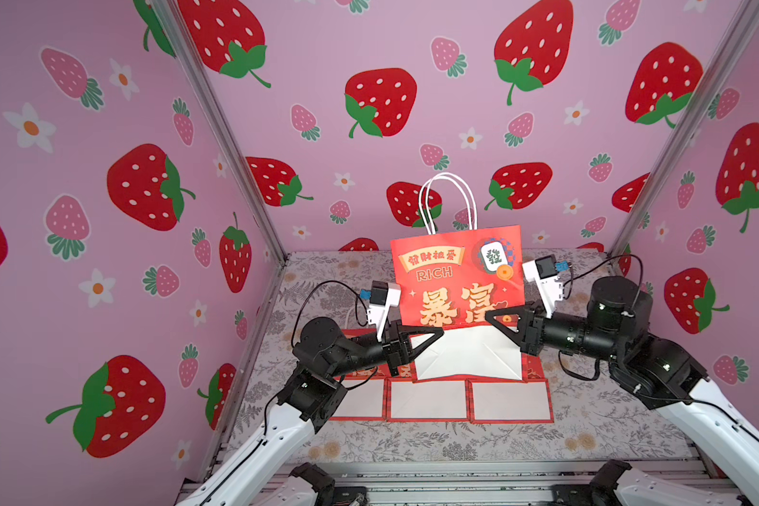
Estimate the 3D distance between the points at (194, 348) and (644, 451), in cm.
109.0
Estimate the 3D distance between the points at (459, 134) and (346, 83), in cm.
31.2
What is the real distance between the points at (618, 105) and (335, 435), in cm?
109.8
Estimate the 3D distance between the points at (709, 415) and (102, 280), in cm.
91.8
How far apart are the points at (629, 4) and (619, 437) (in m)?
0.965
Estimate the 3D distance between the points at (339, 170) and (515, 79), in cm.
53.3
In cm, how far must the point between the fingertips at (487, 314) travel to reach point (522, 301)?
6.3
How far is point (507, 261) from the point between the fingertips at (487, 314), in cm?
10.1
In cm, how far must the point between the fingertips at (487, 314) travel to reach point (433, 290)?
10.2
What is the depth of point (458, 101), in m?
0.886
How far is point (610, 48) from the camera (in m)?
0.792
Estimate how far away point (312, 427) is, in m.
0.521
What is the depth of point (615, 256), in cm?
126.0
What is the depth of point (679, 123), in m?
0.911
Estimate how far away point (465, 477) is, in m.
0.820
